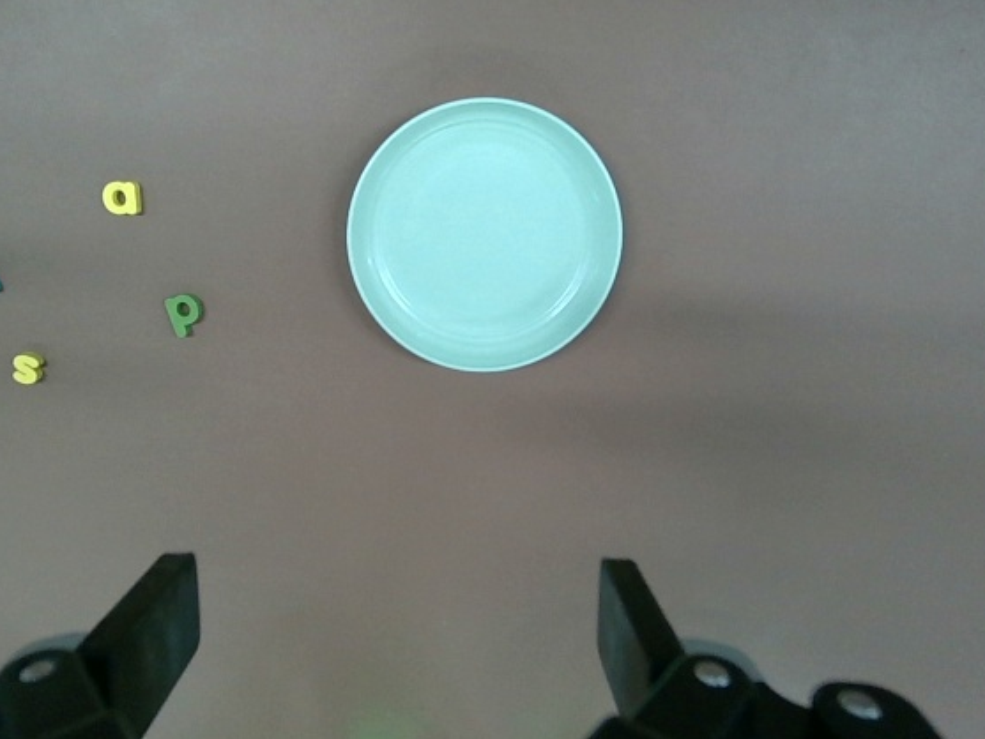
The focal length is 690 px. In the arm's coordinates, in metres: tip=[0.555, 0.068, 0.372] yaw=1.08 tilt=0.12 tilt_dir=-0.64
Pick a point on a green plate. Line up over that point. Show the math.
Green plate: pixel (485, 234)
Going straight down, the gripper lands at: (439, 289)
Error right in the picture ≈ 0.036 m
Error up in the picture ≈ 0.042 m
Picture right, in the arm's axes = (cos(yaw), sin(yaw)) = (cos(1.08), sin(1.08)) = (0.471, 0.882)
Picture up, in the arm's axes = (-sin(yaw), cos(yaw)) = (-0.882, 0.471)
Move = error right * picture right + error up * picture up = 0.036 * (0.471, 0.882) + 0.042 * (-0.882, 0.471) = (-0.020, 0.052) m
New position = tip + move = (0.555, 0.068) + (-0.020, 0.052) = (0.535, 0.120) m
Length of the move = sqrt((-0.020)^2 + 0.052^2) = 0.056 m
Lined up before moving (within 0.02 m)? 0.056 >= 0.02, so no
